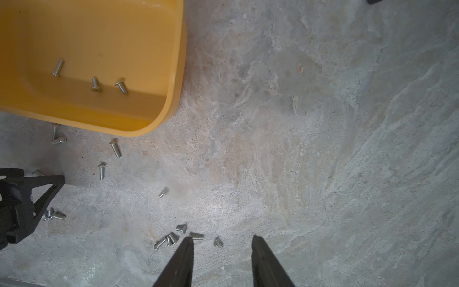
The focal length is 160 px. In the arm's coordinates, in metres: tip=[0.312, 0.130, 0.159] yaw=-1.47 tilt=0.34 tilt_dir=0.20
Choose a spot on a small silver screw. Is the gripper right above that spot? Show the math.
Small silver screw: pixel (112, 144)
Where the gripper would land: (227, 174)
Error right in the picture ≈ -0.167 m
Error up in the picture ≈ 0.043 m
Picture right, in the arm's axes = (cos(yaw), sin(yaw)) = (cos(-1.47), sin(-1.47)) = (0.101, -0.995)
Picture up, in the arm's axes = (-sin(yaw), cos(yaw)) = (0.995, 0.101)
Move = error right * picture right + error up * picture up = -0.167 * (0.101, -0.995) + 0.043 * (0.995, 0.101) = (0.026, 0.171) m
New position = tip + move = (0.312, 0.130) + (0.026, 0.171) = (0.338, 0.301) m
Length of the move = sqrt(0.026^2 + 0.171^2) = 0.173 m
Lined up (within 0.02 m)? 0.173 >= 0.02, so no
